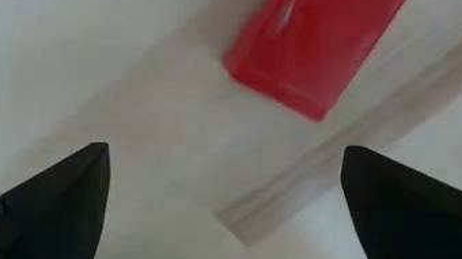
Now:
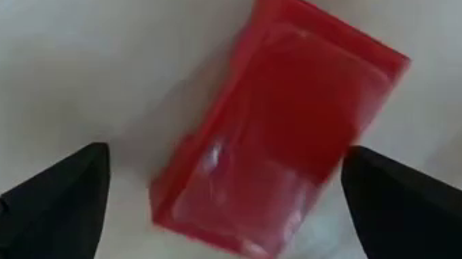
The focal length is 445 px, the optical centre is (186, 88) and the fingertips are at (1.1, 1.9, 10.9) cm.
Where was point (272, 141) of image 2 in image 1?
[330, 7]
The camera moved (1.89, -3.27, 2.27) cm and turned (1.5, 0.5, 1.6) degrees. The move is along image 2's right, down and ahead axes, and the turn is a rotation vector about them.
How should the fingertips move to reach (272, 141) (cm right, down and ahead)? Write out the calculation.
In image 1: (330, 7)
Lens distortion: small
Without the rotation = (330, 7) rotated by (-1.5, -0.5, -1.6) degrees = (323, 15)
Shift in y = 15 - 141 = -126 px
Pixels from centre = 15 - 88 = -73 px
Depth = (focal length × move down - pixels from centre × move ahead) / shift = (445 × (-3.27) - (-73) × 2.27) / (-126) = (-1455.15 - (-165.71)) / (-126) = -1289.44 / (-126) = 10.2 cm
Right of the camera = (x - centre x) × depth / focal length = (272 - 186) × 10.2 / 445 = 2.0 cm
Down from the camera = (y - centre y) × depth / focal length = (141 - 88) × 10.2 / 445 = 1.2 cm
Offset = (right, down, depth) - fingertips = (2.0, 1.2, 10.2) - (1.1, 1.9, 10.9) = (0.9, -0.7, -0.7) cm
Between the fingers? yes
